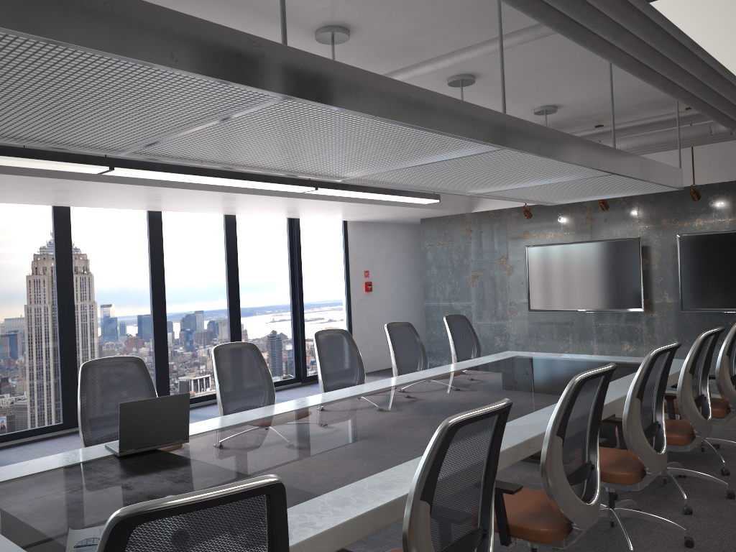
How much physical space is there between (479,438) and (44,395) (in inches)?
245

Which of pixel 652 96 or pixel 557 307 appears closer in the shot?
pixel 652 96

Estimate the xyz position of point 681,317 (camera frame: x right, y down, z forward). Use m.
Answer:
(3.90, 0.51, 7.91)

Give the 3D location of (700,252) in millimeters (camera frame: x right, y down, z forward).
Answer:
(3983, -280, 7636)

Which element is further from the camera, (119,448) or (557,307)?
(557,307)

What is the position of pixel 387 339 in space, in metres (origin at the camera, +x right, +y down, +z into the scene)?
(0.18, 0.59, 5.89)

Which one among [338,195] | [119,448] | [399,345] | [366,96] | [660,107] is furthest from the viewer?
[660,107]

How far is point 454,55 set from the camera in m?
4.57

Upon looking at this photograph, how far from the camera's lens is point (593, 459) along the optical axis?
119 inches

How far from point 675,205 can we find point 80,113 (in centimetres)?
732

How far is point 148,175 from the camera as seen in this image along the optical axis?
15.9 ft

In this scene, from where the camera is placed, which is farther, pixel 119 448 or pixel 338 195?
pixel 338 195

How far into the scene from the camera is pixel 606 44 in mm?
3521

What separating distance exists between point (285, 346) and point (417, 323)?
10.3 ft

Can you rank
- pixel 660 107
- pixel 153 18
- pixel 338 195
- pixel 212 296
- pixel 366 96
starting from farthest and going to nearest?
pixel 212 296 → pixel 660 107 → pixel 338 195 → pixel 366 96 → pixel 153 18

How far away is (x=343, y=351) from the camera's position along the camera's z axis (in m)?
5.51

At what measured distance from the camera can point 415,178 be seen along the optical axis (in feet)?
15.5

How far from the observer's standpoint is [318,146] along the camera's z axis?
342 centimetres

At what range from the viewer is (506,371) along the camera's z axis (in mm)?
5435

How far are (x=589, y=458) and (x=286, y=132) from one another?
2.12m

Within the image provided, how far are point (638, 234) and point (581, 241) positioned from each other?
2.39ft

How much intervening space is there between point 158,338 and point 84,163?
4.01 m

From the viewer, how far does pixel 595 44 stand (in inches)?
136
